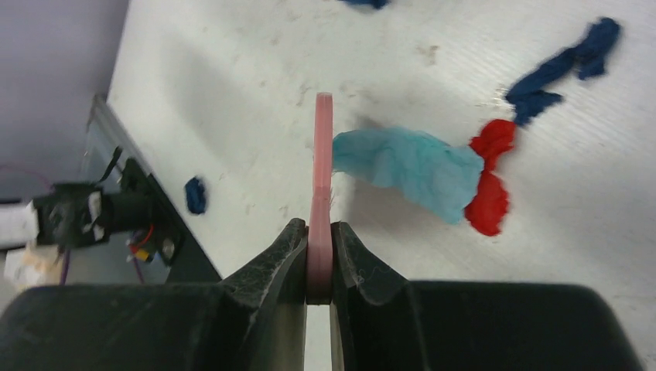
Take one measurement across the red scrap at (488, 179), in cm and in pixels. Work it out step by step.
Real size ≈ 8.1 cm
Edge pixels: (483, 234), (494, 120)
Apparent size = sqrt((494 - 483)^2 + (234 - 120)^2) = 115 px
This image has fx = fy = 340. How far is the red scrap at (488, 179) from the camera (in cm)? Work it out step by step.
Depth = focal length * real size / apparent size = 340 * 8.1 / 115 = 23.9 cm
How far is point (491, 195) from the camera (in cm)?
23.3
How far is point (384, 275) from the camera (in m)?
0.083
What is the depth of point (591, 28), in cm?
19.8
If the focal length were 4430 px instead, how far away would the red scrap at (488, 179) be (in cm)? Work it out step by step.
Depth = focal length * real size / apparent size = 4430 * 8.1 / 115 = 312.0 cm
